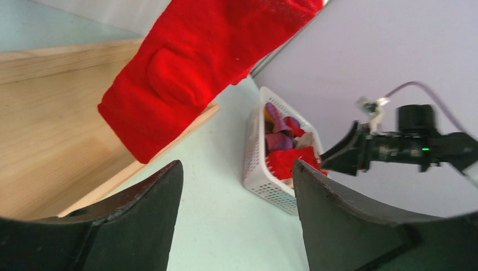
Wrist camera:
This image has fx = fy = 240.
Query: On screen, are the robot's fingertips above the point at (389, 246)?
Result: Yes.
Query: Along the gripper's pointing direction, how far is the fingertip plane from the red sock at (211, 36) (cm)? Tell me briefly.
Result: Close to 10.2 centimeters.
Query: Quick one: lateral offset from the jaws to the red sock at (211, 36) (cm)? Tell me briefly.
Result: Estimate: 2.1 centimeters to the left.
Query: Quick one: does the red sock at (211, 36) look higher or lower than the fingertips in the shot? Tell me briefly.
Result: In the shot, the red sock at (211, 36) appears higher than the fingertips.
